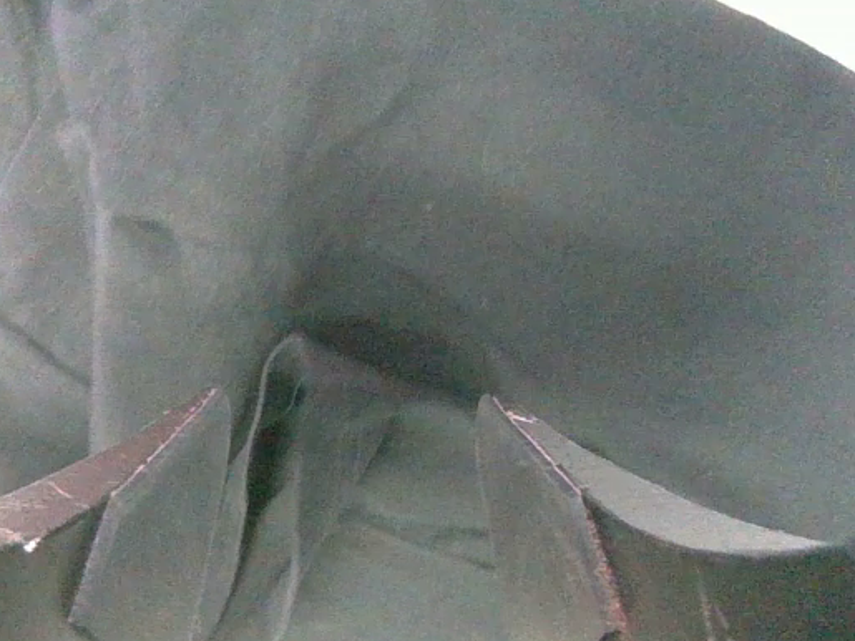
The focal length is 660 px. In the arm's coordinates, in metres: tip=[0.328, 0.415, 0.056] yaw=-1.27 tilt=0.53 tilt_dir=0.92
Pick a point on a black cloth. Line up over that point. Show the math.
Black cloth: pixel (357, 178)
Going straight down, the gripper lands at: (394, 341)
Offset right in the image ≈ -0.012 m
Offset up in the image ≈ 0.043 m
Image right, in the arm's axes = (cos(yaw), sin(yaw)) = (cos(-1.27), sin(-1.27)) = (0.296, -0.955)
Image up, in the arm's axes = (-sin(yaw), cos(yaw)) = (0.955, 0.296)
Move = offset right × image right + offset up × image up = -0.012 × (0.296, -0.955) + 0.043 × (0.955, 0.296) = (0.038, 0.024) m
Target = tip + move = (0.328, 0.415) + (0.038, 0.024) = (0.366, 0.439) m
Length of the move = √(0.038² + 0.024²) = 0.045 m
Lined up before the move (within 0.02 m)? 0.045 ≥ 0.02, so no
